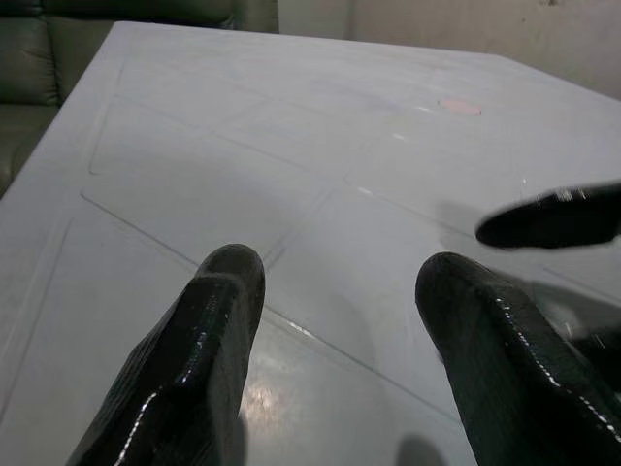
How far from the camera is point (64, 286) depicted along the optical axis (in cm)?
14.2

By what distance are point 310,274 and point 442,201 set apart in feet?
0.372

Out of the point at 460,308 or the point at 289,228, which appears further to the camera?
the point at 289,228

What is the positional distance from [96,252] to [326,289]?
0.095 m

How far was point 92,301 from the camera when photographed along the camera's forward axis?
0.453 ft

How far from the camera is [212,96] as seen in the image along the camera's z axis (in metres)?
0.352

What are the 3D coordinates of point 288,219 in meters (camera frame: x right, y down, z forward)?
(-0.013, -0.007, 0.198)

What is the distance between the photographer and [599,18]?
2.655 feet

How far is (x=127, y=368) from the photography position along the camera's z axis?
6.2 cm

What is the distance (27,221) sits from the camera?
17.0cm

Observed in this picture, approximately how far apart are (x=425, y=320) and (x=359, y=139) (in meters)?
0.218

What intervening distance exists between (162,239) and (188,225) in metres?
0.015

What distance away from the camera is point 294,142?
285 millimetres

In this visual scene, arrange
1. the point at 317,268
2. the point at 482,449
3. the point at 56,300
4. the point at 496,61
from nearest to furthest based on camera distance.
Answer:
the point at 482,449
the point at 56,300
the point at 317,268
the point at 496,61

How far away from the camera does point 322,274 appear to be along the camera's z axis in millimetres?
166

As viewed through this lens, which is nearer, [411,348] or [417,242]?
[411,348]

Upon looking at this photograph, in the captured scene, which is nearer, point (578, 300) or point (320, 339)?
point (320, 339)

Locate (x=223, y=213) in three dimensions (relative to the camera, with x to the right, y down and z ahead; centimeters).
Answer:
(-4.6, -1.0, 19.6)

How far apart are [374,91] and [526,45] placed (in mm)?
684

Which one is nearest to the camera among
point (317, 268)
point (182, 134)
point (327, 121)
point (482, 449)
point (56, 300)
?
point (482, 449)

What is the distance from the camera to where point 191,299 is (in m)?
0.071

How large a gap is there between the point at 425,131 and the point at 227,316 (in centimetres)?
31.7

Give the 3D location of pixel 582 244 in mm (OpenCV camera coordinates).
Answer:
(116, 5, 168)
